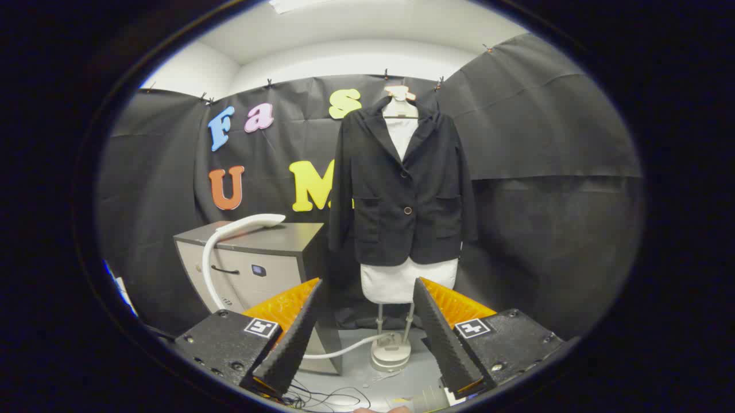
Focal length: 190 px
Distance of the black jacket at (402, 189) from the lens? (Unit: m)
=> 0.571 m.
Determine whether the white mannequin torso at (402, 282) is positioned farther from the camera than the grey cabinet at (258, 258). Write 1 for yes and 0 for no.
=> 1
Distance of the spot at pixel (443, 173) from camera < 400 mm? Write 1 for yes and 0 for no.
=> 0
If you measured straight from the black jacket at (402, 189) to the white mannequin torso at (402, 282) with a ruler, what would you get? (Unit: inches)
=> approx 13.6 in
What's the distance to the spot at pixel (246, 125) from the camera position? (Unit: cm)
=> I'd say 86.6 cm.
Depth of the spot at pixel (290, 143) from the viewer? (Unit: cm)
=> It's about 92.6 cm away.
